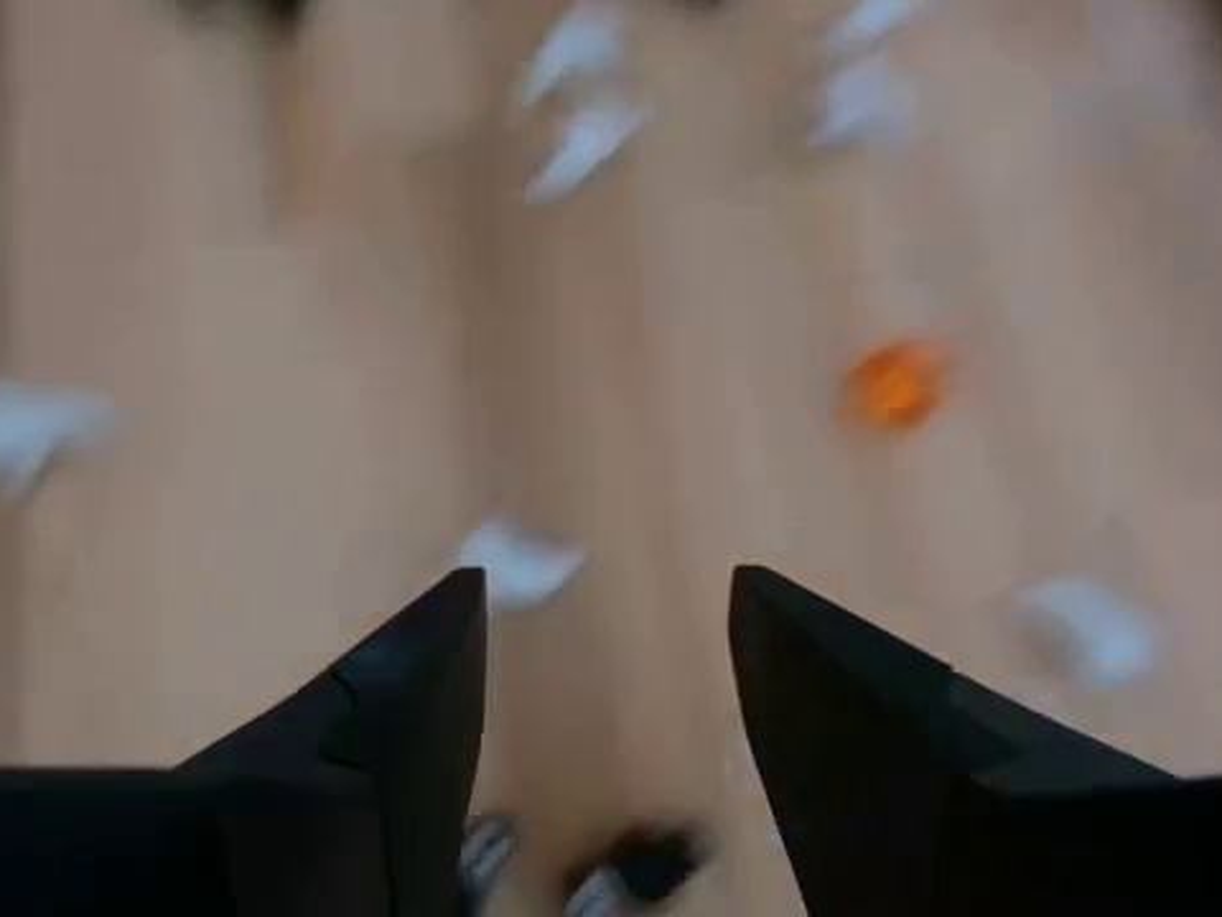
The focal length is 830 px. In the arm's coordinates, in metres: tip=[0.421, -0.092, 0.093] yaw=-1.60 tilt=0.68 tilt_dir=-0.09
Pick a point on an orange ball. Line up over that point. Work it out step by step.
Orange ball: at (897, 378)
Going straight down, the gripper lands at: (556, 660)
Offset right in the picture ≈ 0.092 m
Offset up in the picture ≈ 0.074 m
Picture right, in the arm's axes = (cos(yaw), sin(yaw)) = (cos(-1.60), sin(-1.60)) = (-0.029, -1.000)
Picture up, in the arm's axes = (-sin(yaw), cos(yaw)) = (1.000, -0.029)
Move = offset right × picture right + offset up × picture up = 0.092 × (-0.029, -1.000) + 0.074 × (1.000, -0.029) = (0.071, -0.094) m
Goal = tip + move = (0.421, -0.092) + (0.071, -0.094) = (0.492, -0.186) m
Distance to move = √(0.071² + (-0.094)²) = 0.118 m
Lined up already (within 0.02 m)? 0.118 ≥ 0.02, so no
